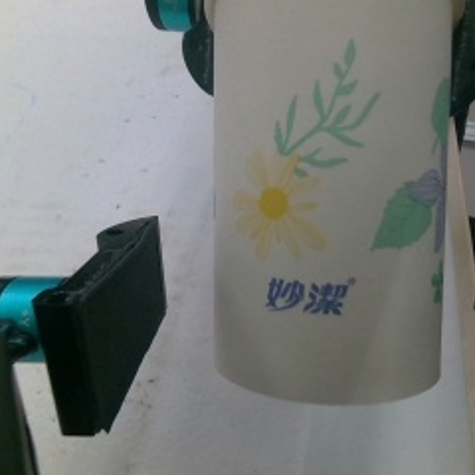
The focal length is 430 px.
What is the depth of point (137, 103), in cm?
32.4
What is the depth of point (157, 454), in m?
0.18
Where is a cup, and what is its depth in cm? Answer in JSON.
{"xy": [329, 198], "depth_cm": 7.8}
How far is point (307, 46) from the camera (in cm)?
7.7
